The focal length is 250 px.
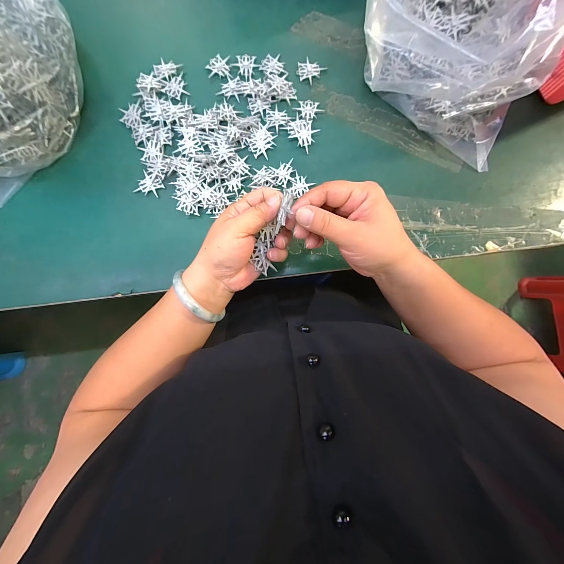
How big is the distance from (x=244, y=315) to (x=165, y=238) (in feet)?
0.479

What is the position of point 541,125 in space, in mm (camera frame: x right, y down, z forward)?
(358, -216, 338)

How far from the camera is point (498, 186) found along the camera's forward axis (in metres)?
0.327

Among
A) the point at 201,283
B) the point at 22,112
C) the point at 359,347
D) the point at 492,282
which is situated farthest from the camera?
the point at 492,282

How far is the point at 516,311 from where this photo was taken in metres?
1.021

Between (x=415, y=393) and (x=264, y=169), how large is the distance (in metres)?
0.298

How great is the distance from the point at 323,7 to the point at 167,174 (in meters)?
0.326

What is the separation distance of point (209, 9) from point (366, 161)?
313mm

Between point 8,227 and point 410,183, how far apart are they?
534 mm

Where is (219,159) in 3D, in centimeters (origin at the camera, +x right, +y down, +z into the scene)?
(-8.1, -15.9, 31.9)

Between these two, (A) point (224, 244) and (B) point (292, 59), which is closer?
(A) point (224, 244)

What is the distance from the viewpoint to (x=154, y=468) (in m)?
0.157

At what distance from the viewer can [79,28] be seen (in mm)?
345

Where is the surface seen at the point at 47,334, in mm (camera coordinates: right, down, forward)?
(-918, 205, 962)

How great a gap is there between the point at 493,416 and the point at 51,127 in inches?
21.13

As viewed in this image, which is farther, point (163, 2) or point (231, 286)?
point (163, 2)

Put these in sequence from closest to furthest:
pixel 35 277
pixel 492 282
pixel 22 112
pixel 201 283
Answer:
pixel 201 283 < pixel 22 112 < pixel 35 277 < pixel 492 282

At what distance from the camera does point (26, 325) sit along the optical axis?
3.007ft

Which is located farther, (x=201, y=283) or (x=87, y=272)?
(x=87, y=272)

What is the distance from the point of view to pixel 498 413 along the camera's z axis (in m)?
0.164

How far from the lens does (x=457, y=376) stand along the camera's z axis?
0.189 meters

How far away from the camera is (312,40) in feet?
1.130

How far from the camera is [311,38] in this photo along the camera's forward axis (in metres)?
0.345
